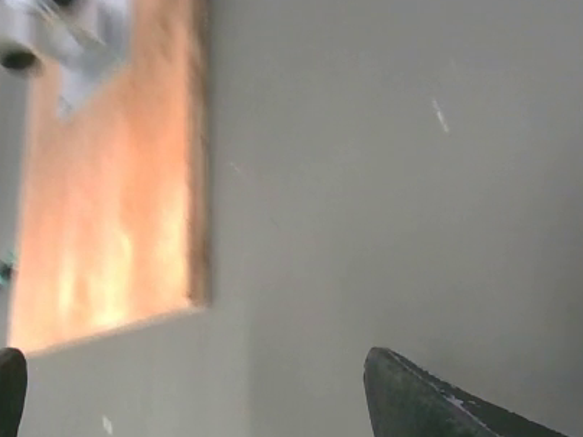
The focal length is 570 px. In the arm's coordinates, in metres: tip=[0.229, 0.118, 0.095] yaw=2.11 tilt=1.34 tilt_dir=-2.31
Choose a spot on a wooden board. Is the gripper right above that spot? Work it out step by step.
Wooden board: at (111, 243)
Spot straight below the gripper: (381, 390)
Offset right in the image ≈ -0.167 m
Offset up in the image ≈ 0.105 m
Image right, in the arm's axes = (cos(yaw), sin(yaw)) = (cos(2.11), sin(2.11)) = (-0.513, 0.858)
Image up, in the arm's axes = (-sin(yaw), cos(yaw)) = (-0.858, -0.513)
Move = offset right * image right + offset up * image up = -0.167 * (-0.513, 0.858) + 0.105 * (-0.858, -0.513) = (-0.004, -0.197) m
Goal = tip + move = (0.229, 0.118) + (-0.004, -0.197) = (0.225, -0.079) m
Length of the move = sqrt((-0.004)^2 + (-0.197)^2) = 0.197 m
Lined up (within 0.02 m)? 0.197 >= 0.02, so no
